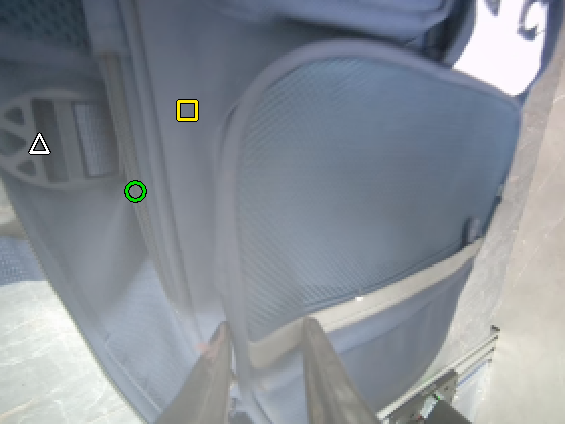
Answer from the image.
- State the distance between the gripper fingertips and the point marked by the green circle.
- 73 mm
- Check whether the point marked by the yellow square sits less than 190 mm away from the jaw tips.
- yes
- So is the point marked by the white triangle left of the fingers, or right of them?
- left
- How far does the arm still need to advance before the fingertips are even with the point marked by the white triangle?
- 29 mm
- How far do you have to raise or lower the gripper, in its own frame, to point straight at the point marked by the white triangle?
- 66 mm up
